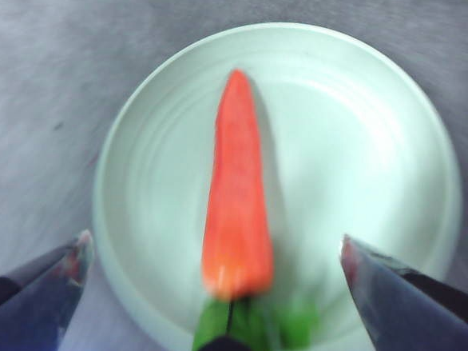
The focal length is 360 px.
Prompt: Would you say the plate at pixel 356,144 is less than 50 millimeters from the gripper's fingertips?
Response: no

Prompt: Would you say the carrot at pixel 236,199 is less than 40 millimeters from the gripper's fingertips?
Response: no

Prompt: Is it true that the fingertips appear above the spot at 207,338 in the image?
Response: yes

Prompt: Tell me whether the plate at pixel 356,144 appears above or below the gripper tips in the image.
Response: above

